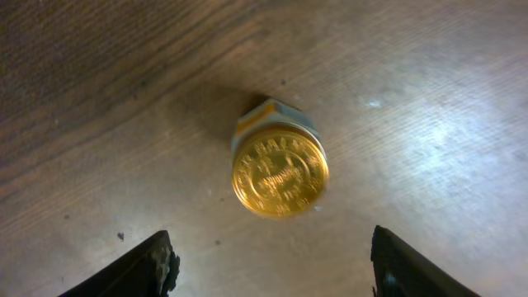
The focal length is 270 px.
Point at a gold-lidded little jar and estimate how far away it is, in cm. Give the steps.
Position in the image: (279, 157)
Edge pixels: (233, 158), (325, 158)
Size in the image = 325 - 233 = 92 px
True size ~ 3.6 cm
Depth = focal length * true size / size in the image = 270 * 3.6 / 92 = 10.6 cm
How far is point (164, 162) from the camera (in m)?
0.162
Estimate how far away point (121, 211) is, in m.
0.175
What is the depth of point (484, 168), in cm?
16.2
